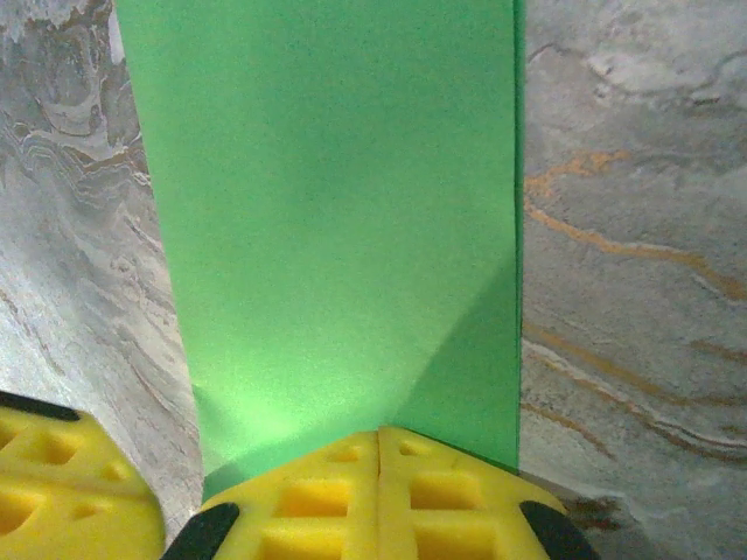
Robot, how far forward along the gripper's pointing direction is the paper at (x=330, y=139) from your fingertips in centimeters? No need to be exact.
2
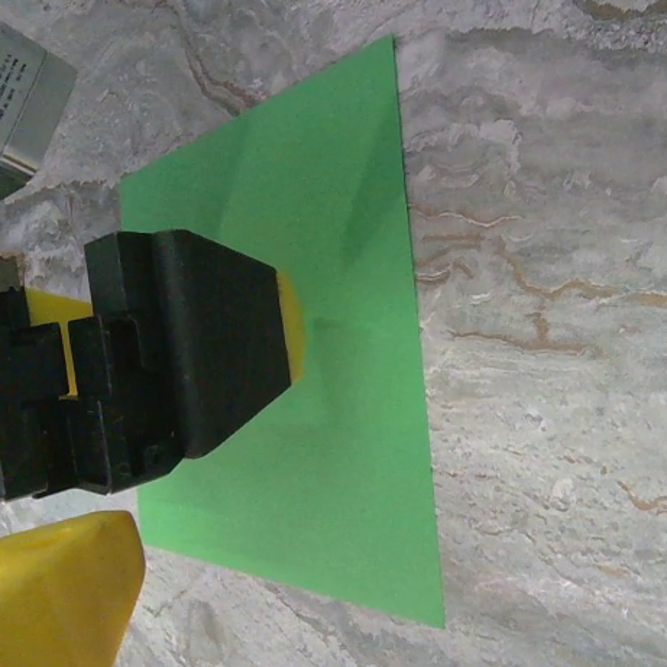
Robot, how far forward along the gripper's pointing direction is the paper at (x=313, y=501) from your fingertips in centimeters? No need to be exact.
10
